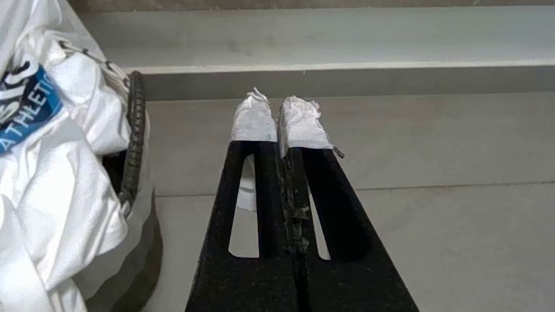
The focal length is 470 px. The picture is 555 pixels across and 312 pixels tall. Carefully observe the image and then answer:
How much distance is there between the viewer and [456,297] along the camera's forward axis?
0.762 m

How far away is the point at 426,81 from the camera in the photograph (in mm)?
1000

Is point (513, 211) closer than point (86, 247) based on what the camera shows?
No

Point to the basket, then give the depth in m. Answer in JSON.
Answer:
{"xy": [131, 158], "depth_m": 0.427}

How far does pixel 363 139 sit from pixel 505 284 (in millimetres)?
339

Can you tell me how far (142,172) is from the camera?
0.455 metres

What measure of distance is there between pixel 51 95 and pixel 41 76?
0.089 ft

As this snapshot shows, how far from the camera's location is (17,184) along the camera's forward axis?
0.443 metres

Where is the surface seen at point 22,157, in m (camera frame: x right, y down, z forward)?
(-0.257, 0.001, 0.461)

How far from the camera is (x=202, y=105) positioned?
97.7cm

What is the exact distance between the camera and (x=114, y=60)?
89.7cm

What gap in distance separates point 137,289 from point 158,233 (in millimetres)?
115

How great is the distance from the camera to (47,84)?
515mm

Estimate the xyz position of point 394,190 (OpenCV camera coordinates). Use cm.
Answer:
(20.6, 5.9, 87.5)

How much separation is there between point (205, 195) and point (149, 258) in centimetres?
19.1

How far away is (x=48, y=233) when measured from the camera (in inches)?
15.51

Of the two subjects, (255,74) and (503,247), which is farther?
(255,74)

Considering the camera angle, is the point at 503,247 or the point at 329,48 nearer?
the point at 503,247
